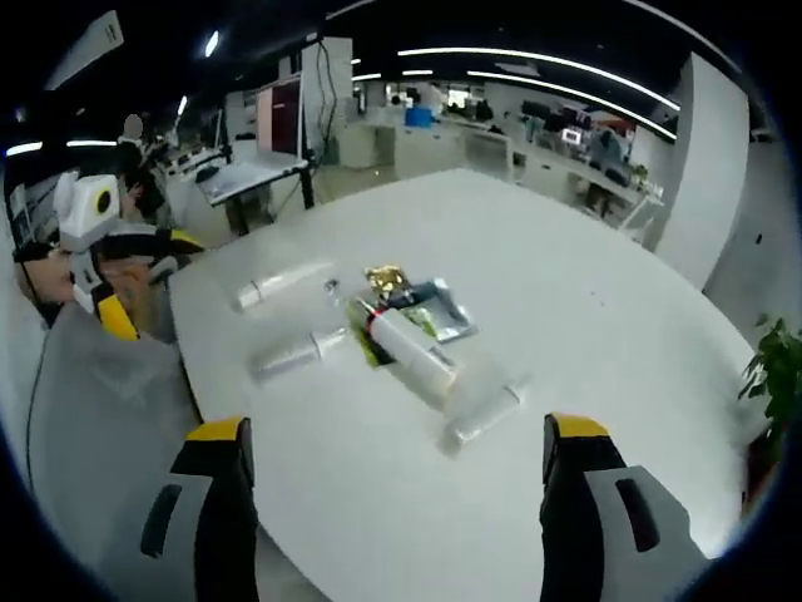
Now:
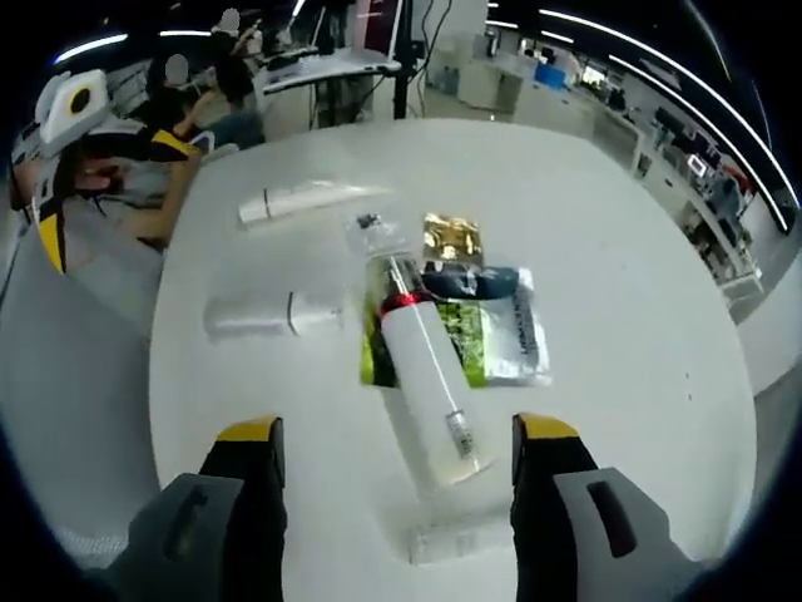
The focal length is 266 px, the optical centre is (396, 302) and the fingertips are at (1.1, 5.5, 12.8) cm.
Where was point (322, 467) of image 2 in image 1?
[370, 420]
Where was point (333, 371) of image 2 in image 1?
[351, 368]
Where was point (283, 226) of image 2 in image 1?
[271, 303]
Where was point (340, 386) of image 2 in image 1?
[360, 375]
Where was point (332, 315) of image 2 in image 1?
[340, 336]
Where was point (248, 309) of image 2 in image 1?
[283, 350]
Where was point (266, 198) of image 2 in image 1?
[256, 286]
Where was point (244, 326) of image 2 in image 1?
[287, 361]
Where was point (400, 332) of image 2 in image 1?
[384, 328]
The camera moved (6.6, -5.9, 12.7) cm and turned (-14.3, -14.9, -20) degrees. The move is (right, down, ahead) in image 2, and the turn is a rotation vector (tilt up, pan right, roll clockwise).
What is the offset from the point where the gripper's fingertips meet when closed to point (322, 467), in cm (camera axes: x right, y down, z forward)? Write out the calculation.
In image 1: (370, 420)
Lens distortion: too large to triangulate
Depth by eye ≈ 15.3 cm
Right of the camera ≈ -5.1 cm
Down from the camera ≈ 11.3 cm
Offset = (right, down, depth) - fingertips = (-5.1, 11.3, 15.3) - (1.1, 5.5, 12.8) = (-6.2, 5.8, 2.5) cm
If I closed now, would that point be between the fingertips? no
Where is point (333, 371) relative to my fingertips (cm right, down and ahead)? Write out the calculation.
In image 1: (351, 368)
Lens distortion: small
With the camera's turn undone = (351, 368) rotated by (14.3, 14.9, 20) degrees = (412, 294)
Shift in x = 412 - 333 = 79 px
Pixels from centre = 412 - 396 = 16 px
Depth = (focal length × move right - pixels from centre × move ahead) / shift = (266 × 6.6 - 16 × 12.7) / 79 = (1755.6 - 203.2) / 79 = 1552.4 / 79 = 19.7 cm
Right of the camera ≈ -4.8 cm
Down from the camera ≈ 5.3 cm
Offset = (right, down, depth) - fingertips = (-4.8, 5.3, 19.7) - (1.1, 5.5, 12.8) = (-5.9, -0.2, 6.9) cm
If I closed now, would that point be between the fingertips? no
